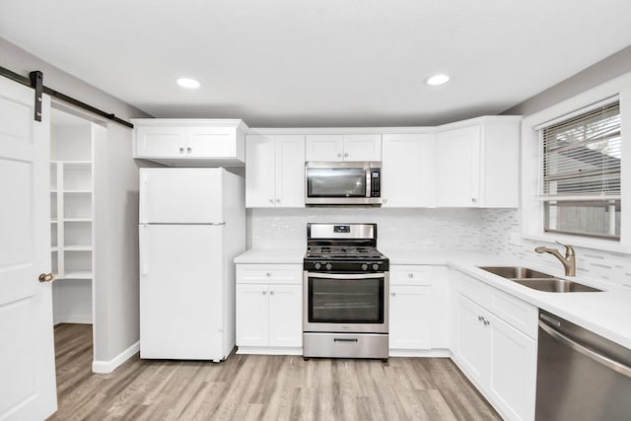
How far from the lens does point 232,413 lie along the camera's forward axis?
6.12ft

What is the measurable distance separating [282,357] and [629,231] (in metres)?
2.70

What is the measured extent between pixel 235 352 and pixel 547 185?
128 inches

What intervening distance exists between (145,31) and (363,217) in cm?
250

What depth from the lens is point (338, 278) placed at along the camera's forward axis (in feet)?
8.17

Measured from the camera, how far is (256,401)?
6.50 feet

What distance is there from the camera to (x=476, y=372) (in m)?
2.07

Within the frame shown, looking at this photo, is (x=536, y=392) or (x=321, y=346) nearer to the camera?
(x=536, y=392)

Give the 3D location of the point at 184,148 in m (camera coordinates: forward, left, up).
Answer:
(2.55, 1.24, 0.59)

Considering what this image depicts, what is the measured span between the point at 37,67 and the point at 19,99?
0.32 meters

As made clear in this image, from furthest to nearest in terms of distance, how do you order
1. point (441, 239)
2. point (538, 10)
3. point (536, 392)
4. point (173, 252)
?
point (441, 239)
point (173, 252)
point (536, 392)
point (538, 10)

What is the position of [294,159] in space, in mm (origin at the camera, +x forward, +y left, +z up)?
(2863, 226, 547)

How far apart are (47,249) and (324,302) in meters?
2.07

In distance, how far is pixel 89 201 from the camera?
10.6ft

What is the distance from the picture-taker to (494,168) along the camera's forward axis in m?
2.49

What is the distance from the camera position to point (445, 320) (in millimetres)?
2537

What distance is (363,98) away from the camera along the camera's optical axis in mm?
2293

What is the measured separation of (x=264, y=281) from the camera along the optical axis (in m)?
2.56

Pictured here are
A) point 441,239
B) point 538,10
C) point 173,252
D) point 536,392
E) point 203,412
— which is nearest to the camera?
point 538,10

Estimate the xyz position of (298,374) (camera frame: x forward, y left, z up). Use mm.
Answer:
(2314, 149, -1411)

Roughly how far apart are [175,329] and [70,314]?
6.48ft

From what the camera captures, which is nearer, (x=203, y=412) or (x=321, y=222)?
(x=203, y=412)

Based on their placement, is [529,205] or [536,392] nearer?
[536,392]
